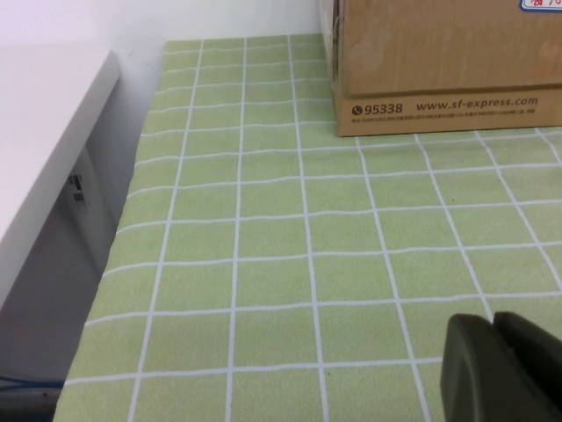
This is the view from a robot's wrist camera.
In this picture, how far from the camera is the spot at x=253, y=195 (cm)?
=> 40.7
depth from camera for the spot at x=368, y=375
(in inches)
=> 11.2
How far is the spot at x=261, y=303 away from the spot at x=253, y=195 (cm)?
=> 10.9
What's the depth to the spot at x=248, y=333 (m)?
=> 0.308
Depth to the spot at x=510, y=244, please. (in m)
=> 0.353
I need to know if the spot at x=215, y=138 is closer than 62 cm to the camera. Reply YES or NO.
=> YES
